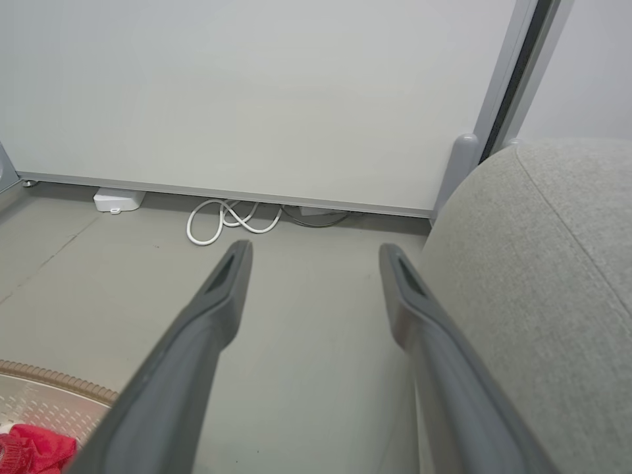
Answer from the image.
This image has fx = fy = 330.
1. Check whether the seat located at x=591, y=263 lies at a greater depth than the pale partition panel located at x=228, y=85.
no
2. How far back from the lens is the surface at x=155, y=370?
approximately 6.3 centimeters
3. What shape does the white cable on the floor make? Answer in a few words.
Loose, rounded loops
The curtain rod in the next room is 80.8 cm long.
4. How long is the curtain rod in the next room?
80.8 cm
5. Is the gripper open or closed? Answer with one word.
Open
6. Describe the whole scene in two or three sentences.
A gripper with two grey fingers is held above a plain grey floor, facing a large pale panel with a metal bottom edge. A white cable, a dark cable and a small white object lie near the foot of the panel. A rounded piece covered in light grey fabric fills the right side, and part of a basket holding something red shows at the lower left.
